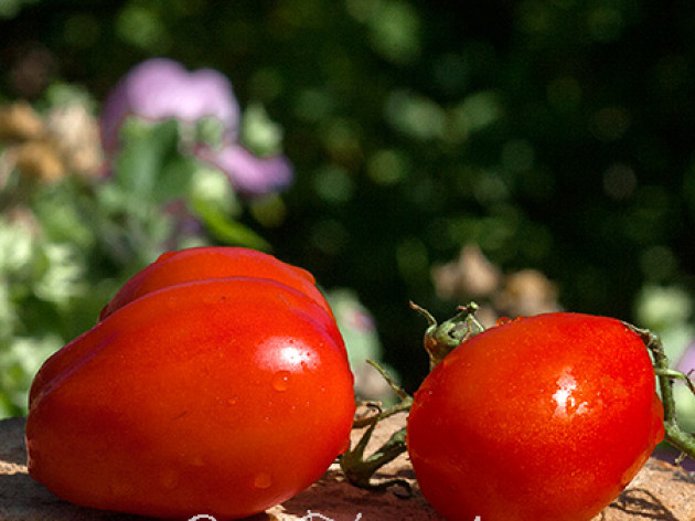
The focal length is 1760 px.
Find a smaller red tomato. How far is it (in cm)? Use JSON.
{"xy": [535, 424], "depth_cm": 44.2}
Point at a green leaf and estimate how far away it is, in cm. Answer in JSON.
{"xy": [227, 226], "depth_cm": 73.5}
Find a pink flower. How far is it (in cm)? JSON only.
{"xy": [190, 107], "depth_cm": 79.0}
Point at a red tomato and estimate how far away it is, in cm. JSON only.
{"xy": [192, 404], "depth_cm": 44.7}
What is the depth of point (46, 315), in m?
0.739
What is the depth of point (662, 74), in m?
1.037
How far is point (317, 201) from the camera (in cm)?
108.2
